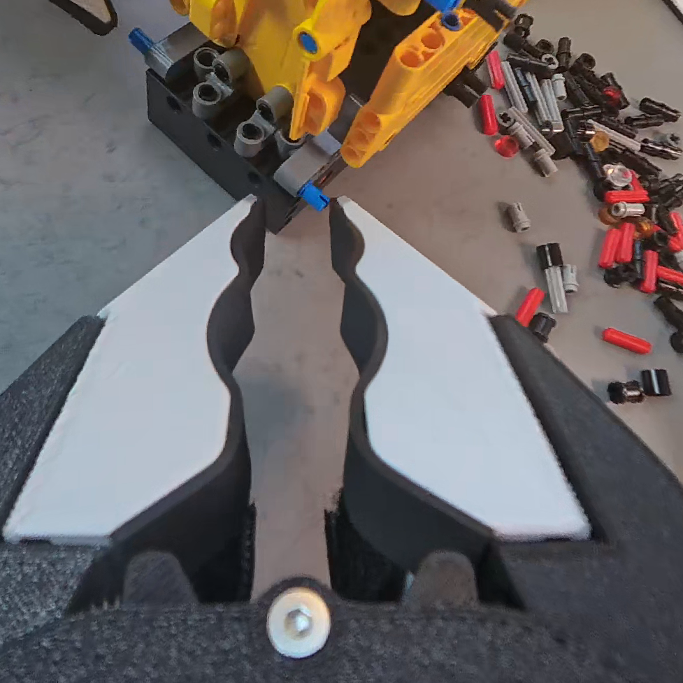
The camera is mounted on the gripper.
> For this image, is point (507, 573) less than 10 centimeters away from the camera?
yep
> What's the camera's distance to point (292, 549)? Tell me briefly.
Close to 15.8 centimeters.
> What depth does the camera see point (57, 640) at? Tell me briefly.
Roughly 5.3 centimeters.
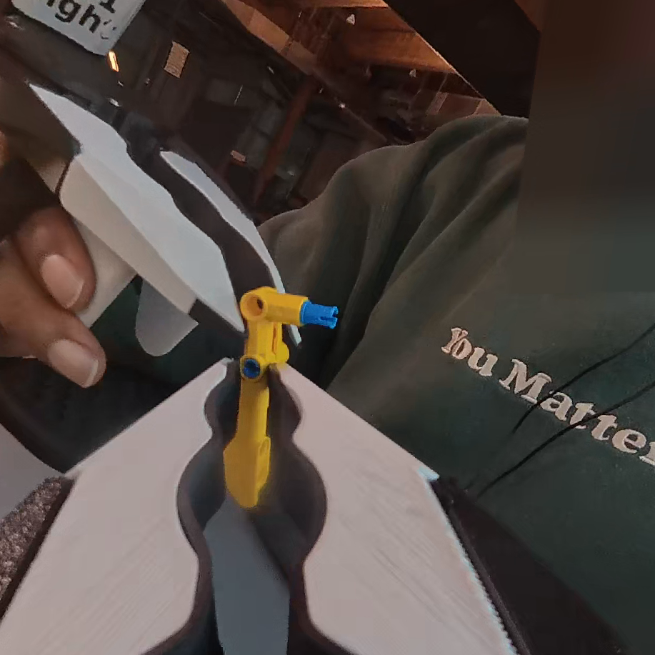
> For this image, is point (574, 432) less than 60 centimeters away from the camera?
yep
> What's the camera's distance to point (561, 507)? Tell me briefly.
Close to 25.3 centimeters.
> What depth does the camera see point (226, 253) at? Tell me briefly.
Roughly 18.2 centimeters.
